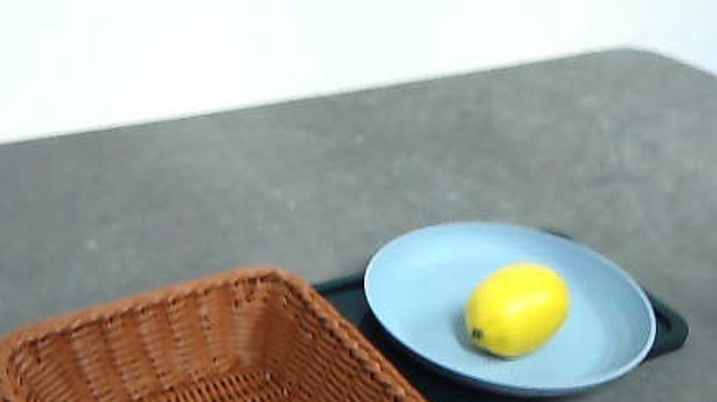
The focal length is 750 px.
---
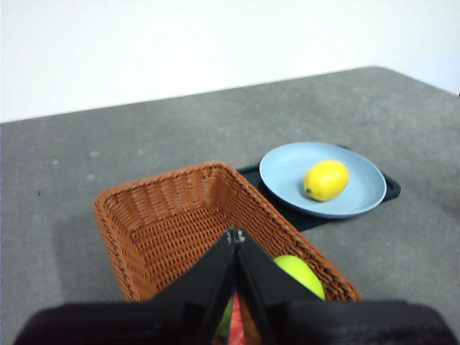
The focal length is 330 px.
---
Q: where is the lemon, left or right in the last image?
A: right
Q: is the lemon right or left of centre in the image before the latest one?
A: right
